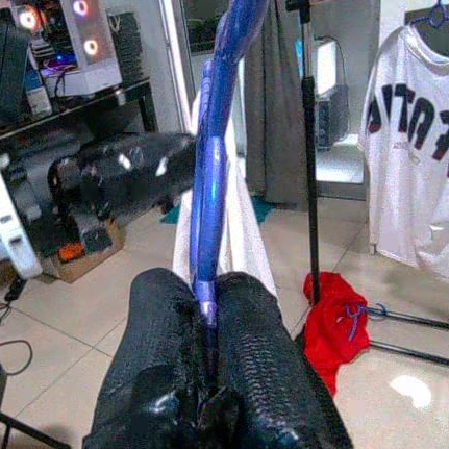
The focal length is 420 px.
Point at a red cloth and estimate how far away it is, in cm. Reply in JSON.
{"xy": [337, 335], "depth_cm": 108.4}
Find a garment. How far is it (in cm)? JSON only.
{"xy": [429, 130], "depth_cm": 81.1}
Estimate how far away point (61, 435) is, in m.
1.104
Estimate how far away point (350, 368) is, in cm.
104.5
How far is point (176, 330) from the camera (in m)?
0.071
